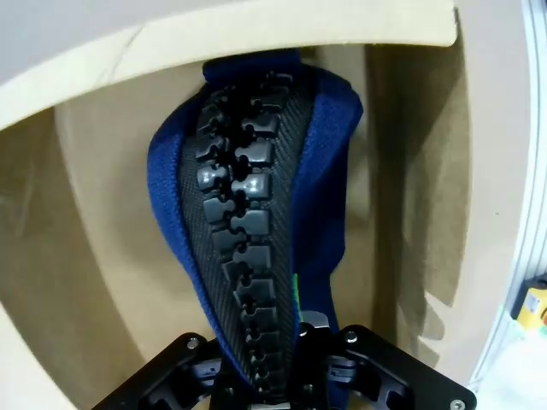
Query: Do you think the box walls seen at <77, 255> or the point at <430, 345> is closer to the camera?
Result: point at <430, 345>
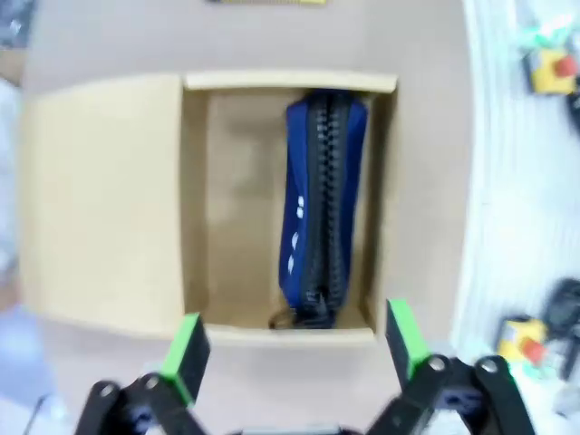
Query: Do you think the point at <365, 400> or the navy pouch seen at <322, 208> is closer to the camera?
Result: navy pouch seen at <322, 208>
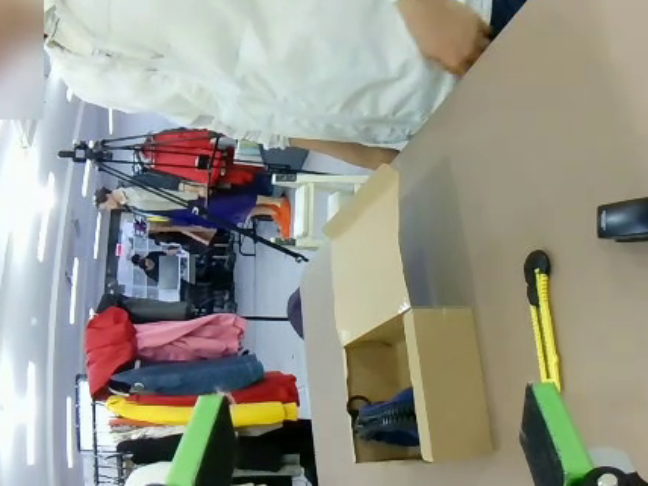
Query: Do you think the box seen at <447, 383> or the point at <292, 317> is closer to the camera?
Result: box seen at <447, 383>
